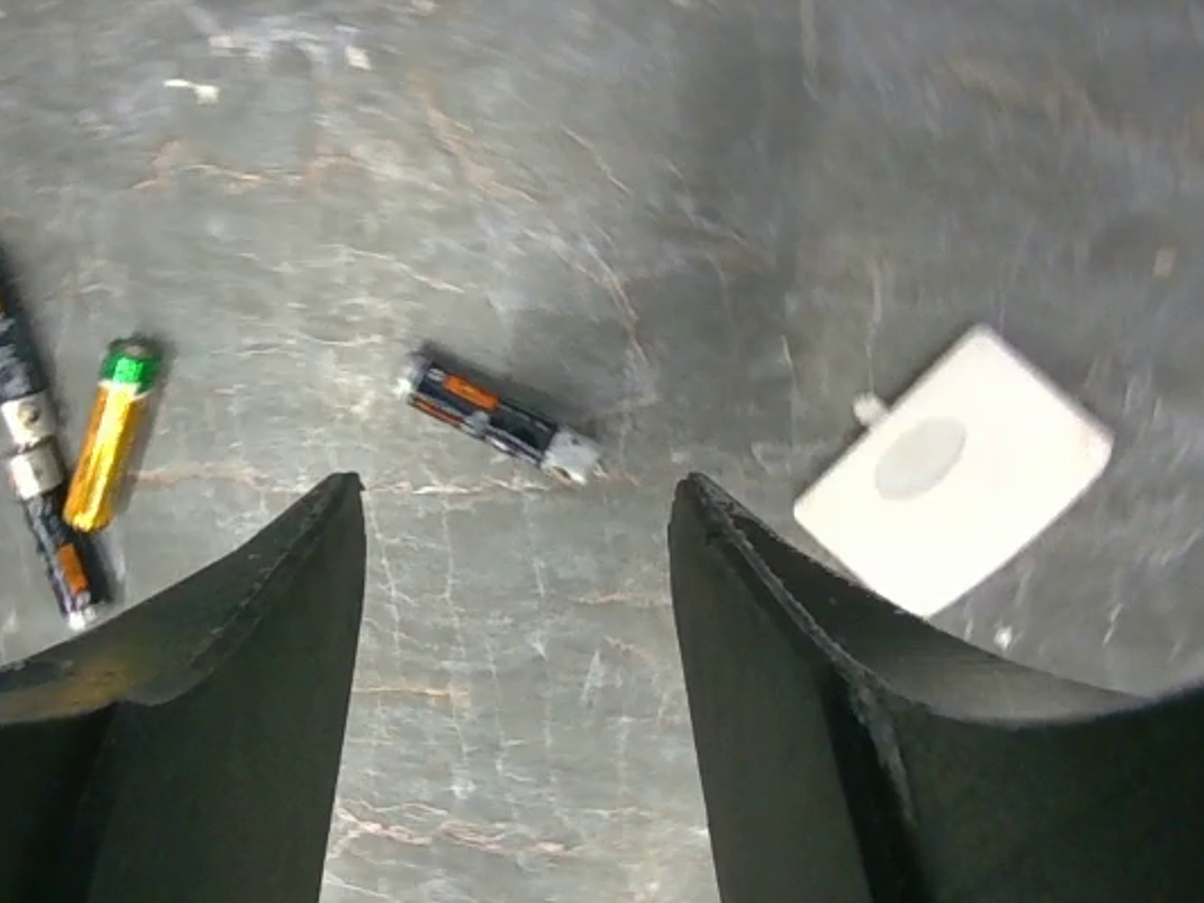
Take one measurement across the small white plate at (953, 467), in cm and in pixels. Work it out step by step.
Physical size ~ 3.6 cm
Edge pixels: (885, 408), (1024, 547)
Size in pixels = sqrt((1024 - 885)**2 + (547 - 408)**2) = 197 px
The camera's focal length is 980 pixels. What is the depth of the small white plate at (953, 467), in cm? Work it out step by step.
Distance from the camera = focal length * physical size / size in pixels = 980 * 3.6 / 197 = 17.9 cm
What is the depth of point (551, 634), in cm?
20.7
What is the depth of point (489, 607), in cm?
20.7
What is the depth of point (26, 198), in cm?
20.0
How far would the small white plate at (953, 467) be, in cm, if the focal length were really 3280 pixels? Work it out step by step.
Distance from the camera = focal length * physical size / size in pixels = 3280 * 3.6 / 197 = 59.9 cm
